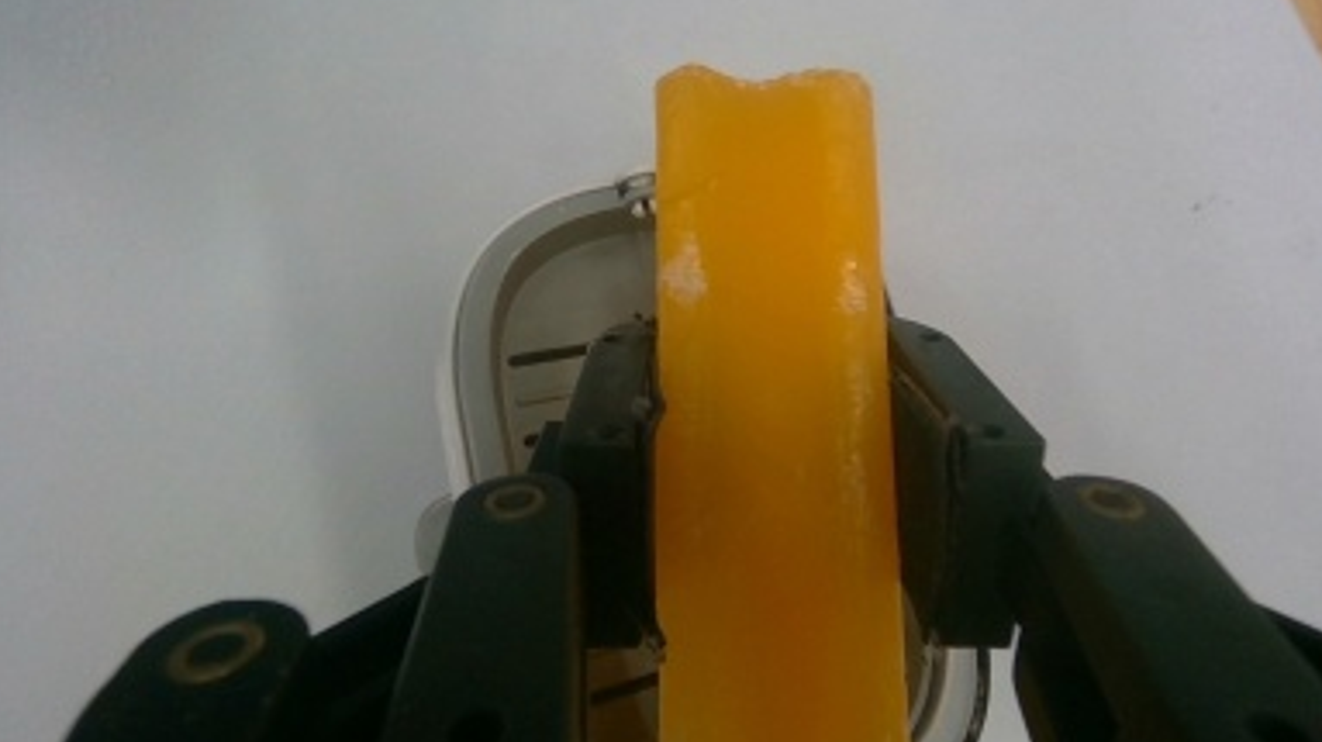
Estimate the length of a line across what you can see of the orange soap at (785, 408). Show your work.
Actual span ≈ 2.6 cm
Opposite edges: (666, 411), (887, 406)
Span in the image = √((887 - 666)² + (411 - 406)²) = 221 px
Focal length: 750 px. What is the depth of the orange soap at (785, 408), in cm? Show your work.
Depth = focal length · actual span / span in the image = 750 · 2.6 / 221 = 8.8 cm
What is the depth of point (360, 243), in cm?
19.7
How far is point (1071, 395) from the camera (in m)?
0.189
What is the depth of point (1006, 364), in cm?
19.1
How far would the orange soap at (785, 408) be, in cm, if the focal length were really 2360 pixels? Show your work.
Depth = focal length · actual span / span in the image = 2360 · 2.6 / 221 = 27.8 cm
